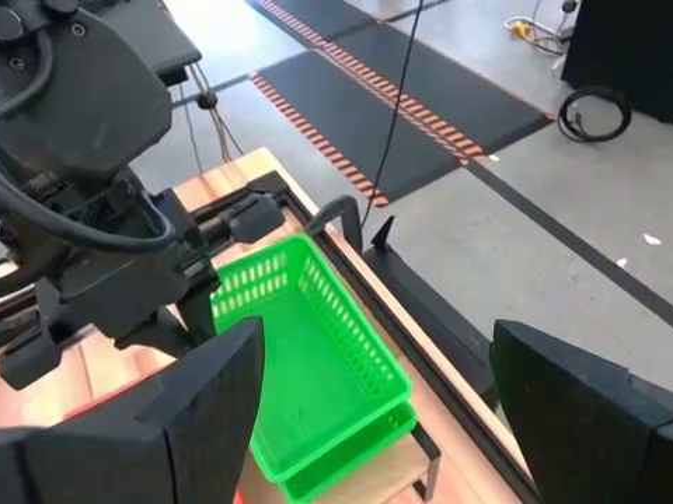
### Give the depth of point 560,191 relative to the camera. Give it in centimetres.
190 centimetres

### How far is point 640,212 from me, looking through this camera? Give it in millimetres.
1788 millimetres

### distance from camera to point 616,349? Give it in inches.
56 inches

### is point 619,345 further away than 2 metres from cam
no

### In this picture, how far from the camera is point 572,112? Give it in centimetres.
221 centimetres

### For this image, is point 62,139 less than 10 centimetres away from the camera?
no

